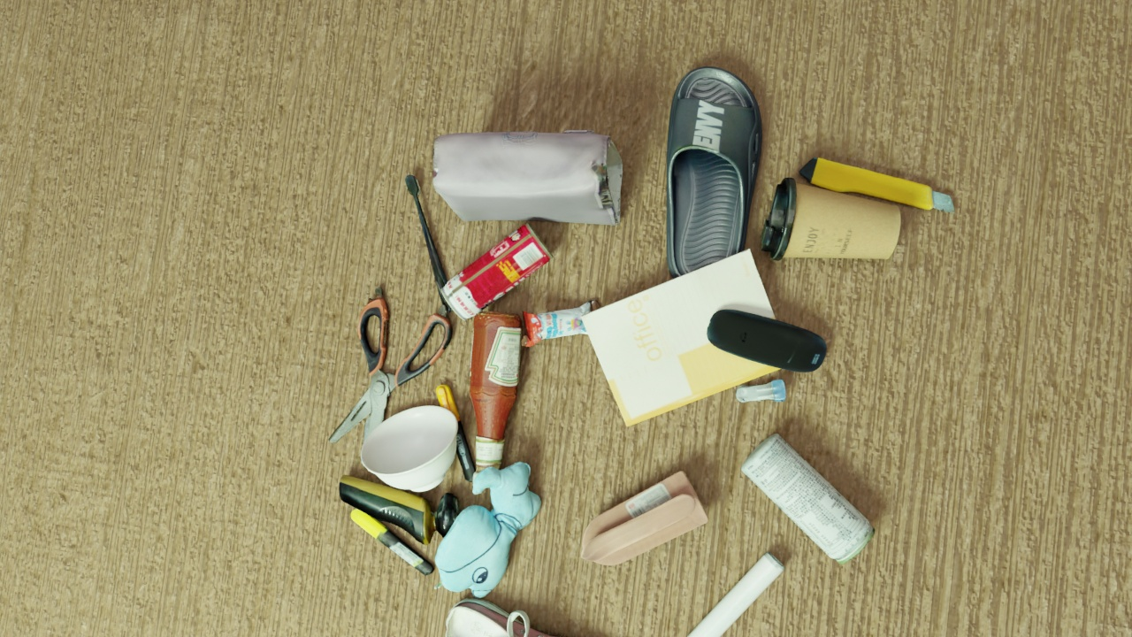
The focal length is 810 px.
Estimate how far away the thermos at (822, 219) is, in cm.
90.2
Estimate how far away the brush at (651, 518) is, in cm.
91.4
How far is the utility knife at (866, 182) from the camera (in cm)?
92.8
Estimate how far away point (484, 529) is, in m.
0.910
